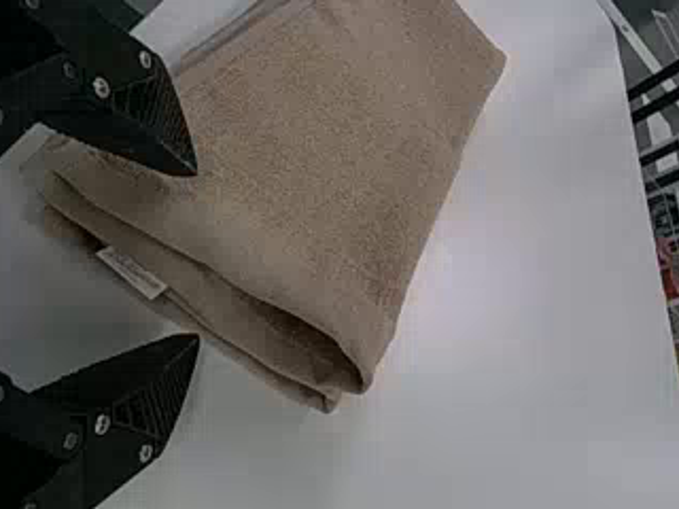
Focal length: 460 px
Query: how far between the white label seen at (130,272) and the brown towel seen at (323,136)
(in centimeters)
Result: 14.2 centimeters.
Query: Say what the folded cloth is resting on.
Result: on a white tabletop
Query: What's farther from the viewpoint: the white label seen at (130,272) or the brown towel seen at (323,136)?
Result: The brown towel.
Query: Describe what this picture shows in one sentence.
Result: The black jaws of a gripper are open near the edge of a folded brown towel lying on a white surface.
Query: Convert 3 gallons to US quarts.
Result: 3 gallons is equal to 12 US quarts.
